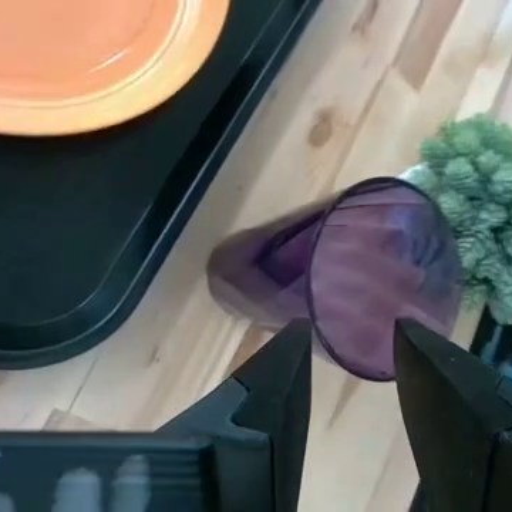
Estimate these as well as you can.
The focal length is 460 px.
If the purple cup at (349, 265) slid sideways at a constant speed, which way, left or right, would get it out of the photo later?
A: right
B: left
B
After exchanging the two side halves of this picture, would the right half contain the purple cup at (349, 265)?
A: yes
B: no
B
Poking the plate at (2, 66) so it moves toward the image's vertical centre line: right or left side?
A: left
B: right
A
